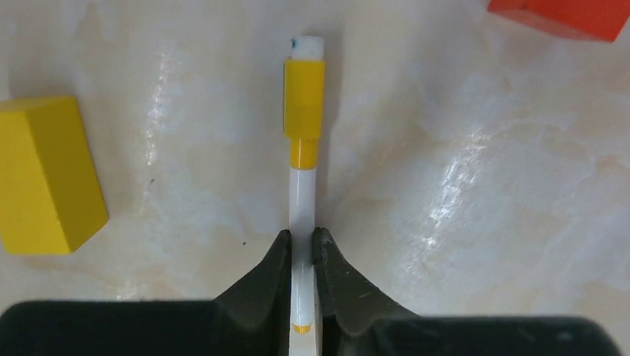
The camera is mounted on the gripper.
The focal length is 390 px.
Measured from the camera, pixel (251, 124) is 13.7 cm away.
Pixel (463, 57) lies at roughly 12.5 cm from the camera.
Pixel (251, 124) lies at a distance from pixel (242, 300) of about 7.2 cm.
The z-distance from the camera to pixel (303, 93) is 12.1 cm.
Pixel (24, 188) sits 12.2 cm from the camera.
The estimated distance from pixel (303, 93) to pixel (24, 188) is 9.4 cm.
